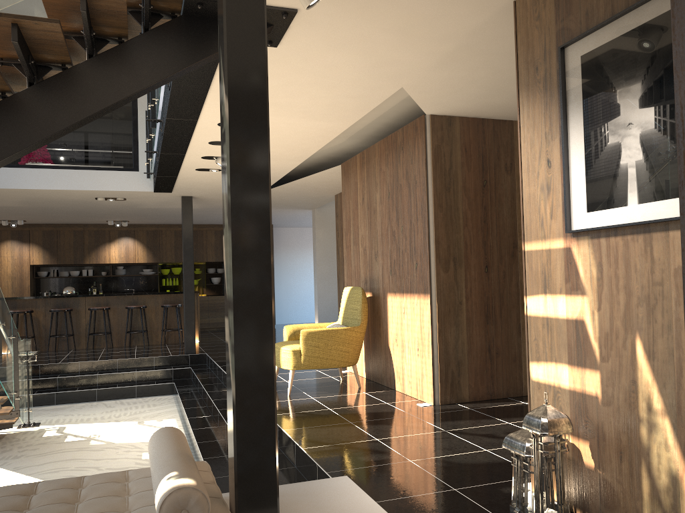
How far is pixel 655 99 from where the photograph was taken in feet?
7.78

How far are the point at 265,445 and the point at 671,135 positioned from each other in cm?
202

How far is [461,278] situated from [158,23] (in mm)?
3397

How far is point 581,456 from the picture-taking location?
284cm

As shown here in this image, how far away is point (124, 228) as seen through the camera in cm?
1441

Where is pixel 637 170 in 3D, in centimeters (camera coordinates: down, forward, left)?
(-39, 246, -123)

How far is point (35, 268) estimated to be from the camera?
1422cm

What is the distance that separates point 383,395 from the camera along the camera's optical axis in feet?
19.6

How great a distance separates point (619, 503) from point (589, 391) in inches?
19.4

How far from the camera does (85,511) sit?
7.58 ft

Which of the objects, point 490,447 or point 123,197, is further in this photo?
point 123,197

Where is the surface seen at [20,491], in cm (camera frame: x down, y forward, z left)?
(98, 255, 139)

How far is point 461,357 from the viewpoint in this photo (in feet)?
18.1

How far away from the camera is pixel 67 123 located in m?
3.08

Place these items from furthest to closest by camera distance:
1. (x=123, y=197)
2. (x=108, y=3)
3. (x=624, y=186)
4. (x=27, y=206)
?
(x=27, y=206) > (x=123, y=197) > (x=108, y=3) > (x=624, y=186)

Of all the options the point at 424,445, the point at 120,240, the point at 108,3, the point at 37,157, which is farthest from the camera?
the point at 37,157

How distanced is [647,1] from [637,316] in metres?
1.29

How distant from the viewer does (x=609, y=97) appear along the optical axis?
2602 millimetres

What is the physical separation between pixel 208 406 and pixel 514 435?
5121 millimetres

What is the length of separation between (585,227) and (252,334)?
1603 mm

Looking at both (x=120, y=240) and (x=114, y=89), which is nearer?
(x=114, y=89)

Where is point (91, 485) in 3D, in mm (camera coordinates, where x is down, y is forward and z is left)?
(982, 2628, 1113)

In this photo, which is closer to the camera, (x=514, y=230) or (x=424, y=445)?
(x=424, y=445)
